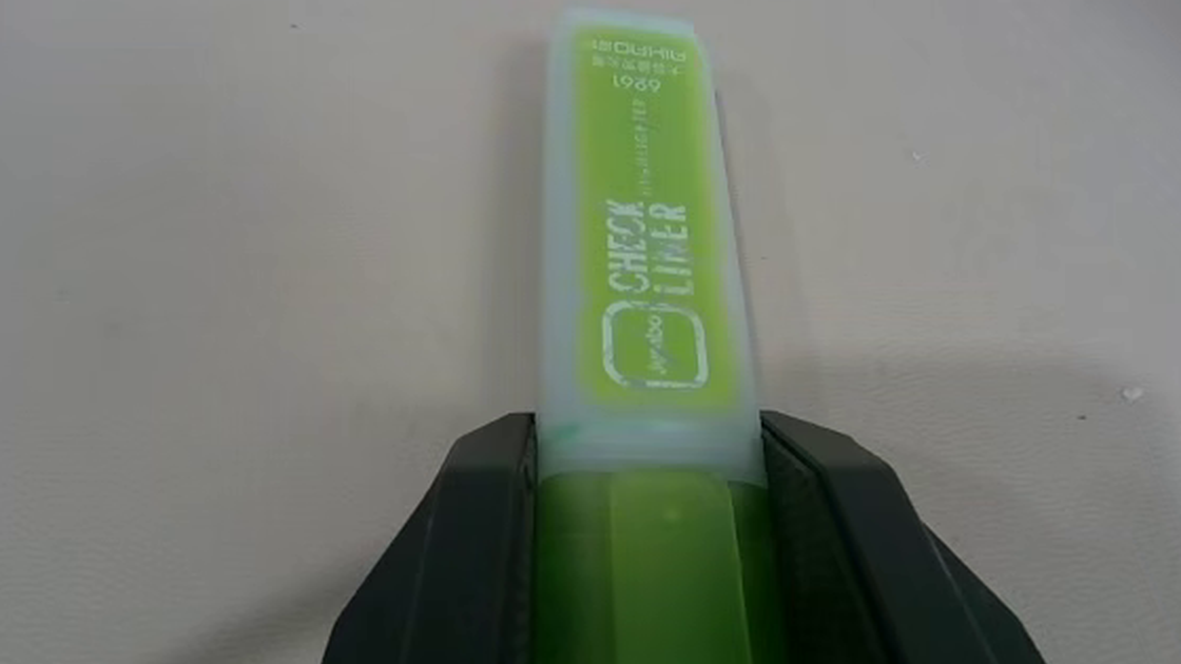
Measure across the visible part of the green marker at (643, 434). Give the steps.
Real size ≈ 2.4 cm
Opposite edges: (538, 434), (758, 434)
Size in pixels = 758 - 538 = 220 px
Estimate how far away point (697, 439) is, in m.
0.090
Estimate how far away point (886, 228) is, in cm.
12.5
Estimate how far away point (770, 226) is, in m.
0.121
